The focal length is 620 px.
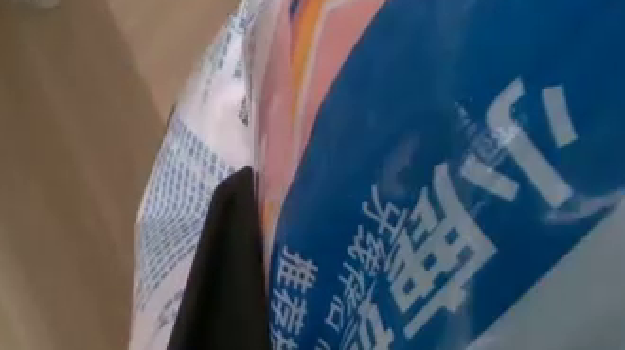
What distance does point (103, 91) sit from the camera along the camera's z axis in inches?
21.63

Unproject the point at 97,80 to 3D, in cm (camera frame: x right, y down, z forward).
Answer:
(-19.5, -8.7, 55.1)

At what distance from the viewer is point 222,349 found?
0.08 m

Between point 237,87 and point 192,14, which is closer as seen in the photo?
point 237,87

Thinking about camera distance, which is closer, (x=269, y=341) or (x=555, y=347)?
(x=555, y=347)

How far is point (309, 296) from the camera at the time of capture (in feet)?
0.26

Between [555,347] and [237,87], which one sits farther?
[237,87]

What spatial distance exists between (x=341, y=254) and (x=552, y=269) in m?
0.02

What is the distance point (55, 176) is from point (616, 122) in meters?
0.47

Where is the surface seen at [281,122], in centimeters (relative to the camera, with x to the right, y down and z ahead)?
(-0.5, -0.7, 8.9)

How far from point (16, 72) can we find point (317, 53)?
470 millimetres

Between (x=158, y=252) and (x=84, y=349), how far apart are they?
335 millimetres

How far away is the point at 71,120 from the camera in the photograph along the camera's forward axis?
0.51 meters

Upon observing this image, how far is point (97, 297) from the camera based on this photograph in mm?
446

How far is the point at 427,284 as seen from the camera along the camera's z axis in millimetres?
64

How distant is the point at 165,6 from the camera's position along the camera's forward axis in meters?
0.53

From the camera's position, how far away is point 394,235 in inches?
2.69

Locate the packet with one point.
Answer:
[512, 176]
